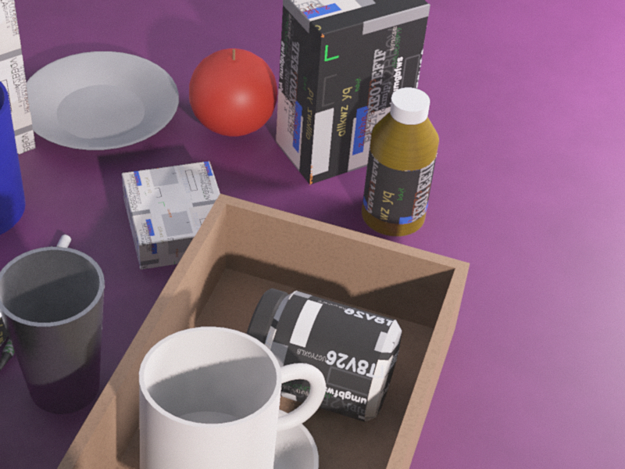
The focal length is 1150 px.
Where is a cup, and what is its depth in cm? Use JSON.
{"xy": [62, 345], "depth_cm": 76.3}
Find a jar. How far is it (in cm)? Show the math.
Position in the image: (330, 347)
Edge pixels: (247, 331), (391, 374)
Apparent span = sqrt((391 - 247)^2 + (374 - 331)^2) = 150 px
True span: about 10.7 cm
Distance = focal length * true span / apparent span = 1150 * 10.7 / 150 = 82.0 cm
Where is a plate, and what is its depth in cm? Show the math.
Position in the image: (101, 100)
Edge pixels: (30, 110), (177, 89)
Apparent span = sqrt((177 - 30)^2 + (110 - 89)^2) = 148 px
True span: about 13.5 cm
Distance = focal length * true span / apparent span = 1150 * 13.5 / 148 = 104.9 cm
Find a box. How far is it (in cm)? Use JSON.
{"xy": [343, 76], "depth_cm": 94.7}
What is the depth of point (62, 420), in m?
0.82
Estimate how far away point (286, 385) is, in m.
0.81
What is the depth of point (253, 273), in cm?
93.0
